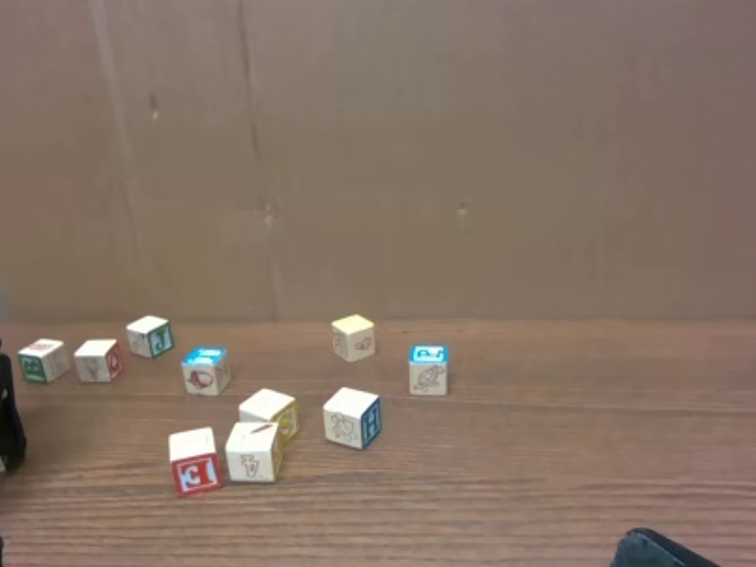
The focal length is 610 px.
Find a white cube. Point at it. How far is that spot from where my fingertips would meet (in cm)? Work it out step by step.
Where the fingertips would meet: at (321, 557), depth ≈ 9.5 cm
White cube: at (354, 405), depth ≈ 43.3 cm
Forward = object depth - fingertip depth = 43.3 - 9.5 = 33.8 cm
Right of the fingertips ≈ 2.3 cm
Down from the fingertips ≈ 1.5 cm
Straight-line distance = √(forward² + right² + down²) = √(33.8² + 2.3² + 1.5²) = 33.9 cm
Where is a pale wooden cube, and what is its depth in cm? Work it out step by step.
Location: (272, 405)
Edge pixels: (249, 398), (298, 428)
Apparent span = √((298 - 249)² + (428 - 398)²) = 57 px
True span ≈ 4.3 cm
Depth = focal length × true span / apparent span = 610 × 4.3 / 57 = 46.0 cm
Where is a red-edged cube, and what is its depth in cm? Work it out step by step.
Location: (191, 446)
Edge pixels: (188, 431), (199, 491)
Apparent span = √((199 - 188)² + (491 - 431)²) = 61 px
True span ≈ 4.1 cm
Depth = focal length × true span / apparent span = 610 × 4.1 / 61 = 41.0 cm
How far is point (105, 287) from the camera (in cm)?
67.2
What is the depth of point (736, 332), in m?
0.548
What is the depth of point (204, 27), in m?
0.530
